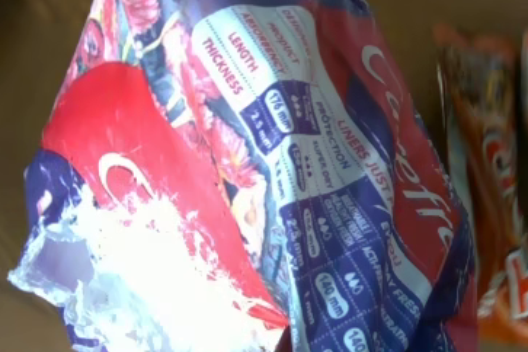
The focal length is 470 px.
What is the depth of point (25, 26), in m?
0.403
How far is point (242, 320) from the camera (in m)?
0.088
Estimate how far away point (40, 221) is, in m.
0.115
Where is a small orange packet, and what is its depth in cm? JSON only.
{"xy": [474, 58], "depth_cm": 27.9}
